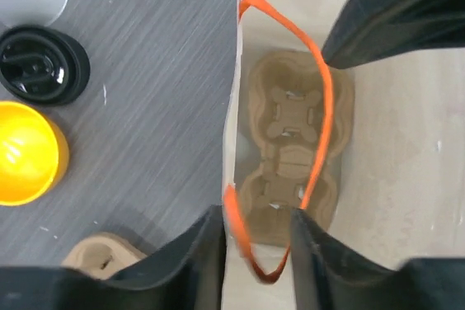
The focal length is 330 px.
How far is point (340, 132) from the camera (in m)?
0.320
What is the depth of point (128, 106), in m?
0.396
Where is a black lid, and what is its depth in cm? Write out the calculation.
Pixel: (44, 64)
Opposite edges: (44, 28), (44, 104)
Size in pixels = 104 − 28 = 76 px
Real size ≈ 8.2 cm
Distance = focal length × real size ÷ size in pixels = 330 × 8.2 ÷ 76 = 35.6 cm
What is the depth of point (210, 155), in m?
0.397
